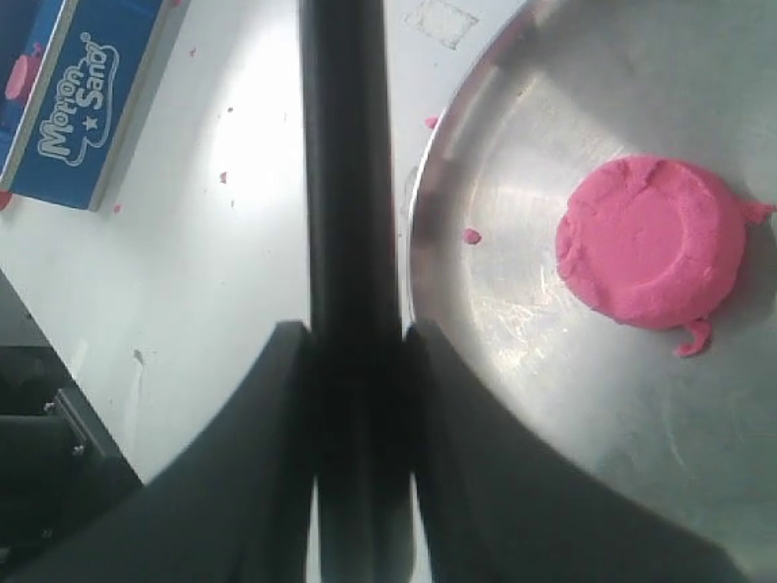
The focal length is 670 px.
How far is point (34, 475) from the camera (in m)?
0.545
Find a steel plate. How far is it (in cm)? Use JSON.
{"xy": [643, 52], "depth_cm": 28.9}
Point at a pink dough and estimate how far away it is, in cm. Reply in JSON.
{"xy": [651, 234], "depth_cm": 24.4}
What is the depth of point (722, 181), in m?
0.250
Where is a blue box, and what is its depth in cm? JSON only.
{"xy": [77, 0], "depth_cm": 65.5}
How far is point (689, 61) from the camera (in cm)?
27.4
